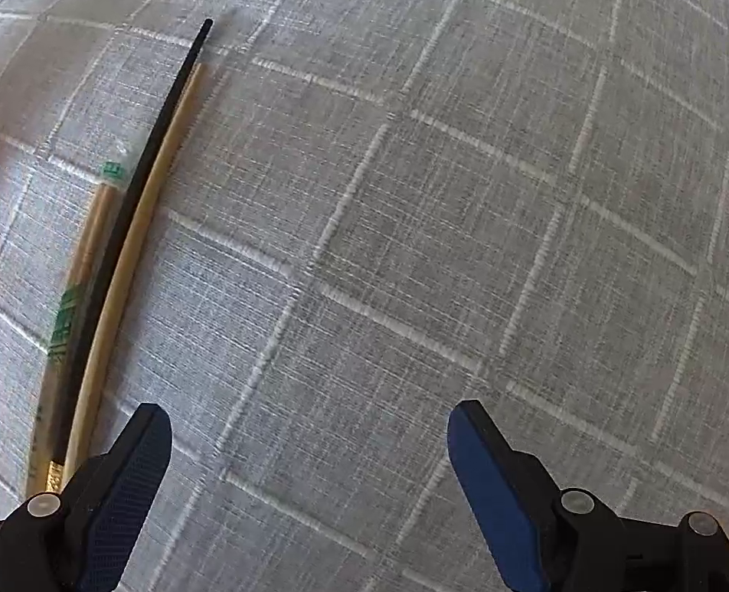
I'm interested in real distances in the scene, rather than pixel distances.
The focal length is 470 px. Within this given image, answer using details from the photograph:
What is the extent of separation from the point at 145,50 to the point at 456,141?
143mm

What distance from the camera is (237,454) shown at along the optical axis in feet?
0.500

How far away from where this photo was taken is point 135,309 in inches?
6.35

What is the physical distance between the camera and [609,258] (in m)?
0.155

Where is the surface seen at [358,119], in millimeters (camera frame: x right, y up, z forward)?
(-1, 65, 166)

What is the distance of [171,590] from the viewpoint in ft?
0.477

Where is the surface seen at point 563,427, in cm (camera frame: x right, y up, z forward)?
(6.9, -4.5, 14.8)

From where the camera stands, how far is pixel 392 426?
0.498ft

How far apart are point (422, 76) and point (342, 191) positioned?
0.058 metres

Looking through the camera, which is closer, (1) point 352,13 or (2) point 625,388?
(2) point 625,388

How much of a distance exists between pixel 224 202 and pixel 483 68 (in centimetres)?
11.4

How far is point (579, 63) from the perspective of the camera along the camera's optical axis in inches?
6.52

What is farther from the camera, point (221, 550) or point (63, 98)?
point (63, 98)

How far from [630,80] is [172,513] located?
0.252 meters

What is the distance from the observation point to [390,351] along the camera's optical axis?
15.5cm

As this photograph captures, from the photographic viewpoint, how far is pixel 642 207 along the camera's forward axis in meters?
0.157

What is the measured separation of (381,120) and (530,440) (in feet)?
0.409

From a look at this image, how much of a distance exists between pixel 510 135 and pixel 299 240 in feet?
0.288

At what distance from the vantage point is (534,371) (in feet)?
0.497

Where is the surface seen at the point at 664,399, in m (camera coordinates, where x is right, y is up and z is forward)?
(0.112, -0.038, 0.147)
